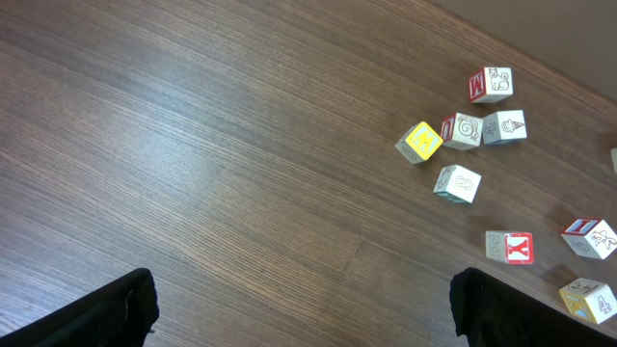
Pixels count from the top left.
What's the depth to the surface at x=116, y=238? Looks like 30.8 centimeters.
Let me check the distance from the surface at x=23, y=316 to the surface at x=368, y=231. About 34.2 centimeters apart.
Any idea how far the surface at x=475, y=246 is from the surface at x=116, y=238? I get 37.4 centimeters.
